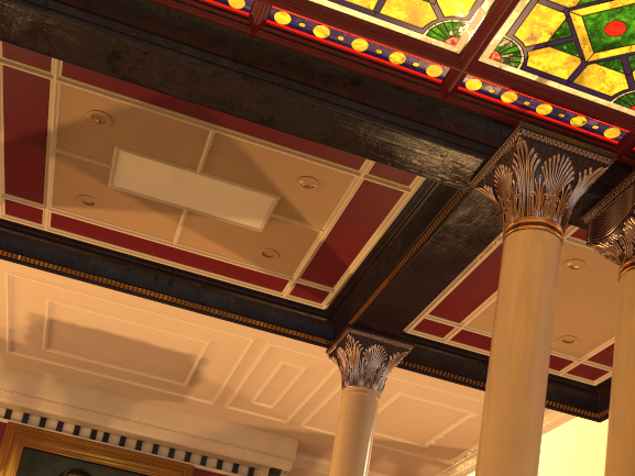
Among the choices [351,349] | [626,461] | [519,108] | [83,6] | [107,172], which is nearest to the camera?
[626,461]

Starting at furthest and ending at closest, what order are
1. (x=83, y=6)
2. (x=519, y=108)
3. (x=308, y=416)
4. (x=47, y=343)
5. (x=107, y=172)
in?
(x=308, y=416), (x=47, y=343), (x=107, y=172), (x=519, y=108), (x=83, y=6)

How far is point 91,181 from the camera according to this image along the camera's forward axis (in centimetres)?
795

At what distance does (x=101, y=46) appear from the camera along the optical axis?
19.9ft

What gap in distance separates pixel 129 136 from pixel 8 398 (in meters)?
6.12

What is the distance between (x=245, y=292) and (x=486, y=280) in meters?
2.26

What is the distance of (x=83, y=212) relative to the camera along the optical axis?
8.40 m

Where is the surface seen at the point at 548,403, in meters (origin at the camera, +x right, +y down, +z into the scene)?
(2.38, 1.67, 9.67)

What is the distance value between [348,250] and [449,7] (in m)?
2.85

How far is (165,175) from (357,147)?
73.7 inches

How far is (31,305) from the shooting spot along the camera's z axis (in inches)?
414

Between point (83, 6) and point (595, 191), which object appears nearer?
point (83, 6)

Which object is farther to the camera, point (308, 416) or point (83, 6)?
point (308, 416)

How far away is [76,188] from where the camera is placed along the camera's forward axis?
808cm

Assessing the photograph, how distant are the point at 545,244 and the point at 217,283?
12.9ft

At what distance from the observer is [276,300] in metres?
9.14

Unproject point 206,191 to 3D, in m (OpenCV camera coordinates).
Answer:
(-0.89, -0.35, 7.80)

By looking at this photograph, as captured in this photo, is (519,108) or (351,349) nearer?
(519,108)

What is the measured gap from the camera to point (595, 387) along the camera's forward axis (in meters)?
9.72

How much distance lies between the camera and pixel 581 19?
5.68 m

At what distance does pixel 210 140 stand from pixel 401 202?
1499 mm

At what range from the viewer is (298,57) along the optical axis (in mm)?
6204

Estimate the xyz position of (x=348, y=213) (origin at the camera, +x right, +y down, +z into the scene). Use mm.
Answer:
(236, -176, 7756)
